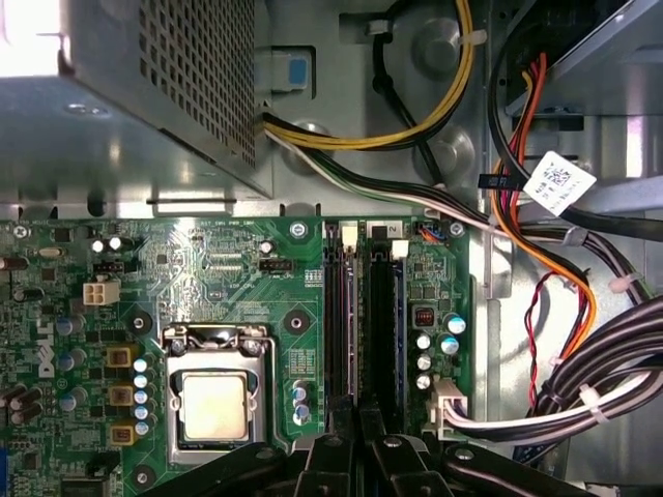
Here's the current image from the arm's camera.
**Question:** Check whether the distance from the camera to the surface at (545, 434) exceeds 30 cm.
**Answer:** No.

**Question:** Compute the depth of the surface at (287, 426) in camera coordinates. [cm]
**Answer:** 19.2 cm.

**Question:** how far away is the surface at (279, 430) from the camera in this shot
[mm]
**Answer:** 191 mm.

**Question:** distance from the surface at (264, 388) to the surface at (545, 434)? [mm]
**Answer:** 114 mm.

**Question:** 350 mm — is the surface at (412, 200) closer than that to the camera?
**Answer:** Yes.

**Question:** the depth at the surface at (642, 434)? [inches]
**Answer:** 8.0 in.

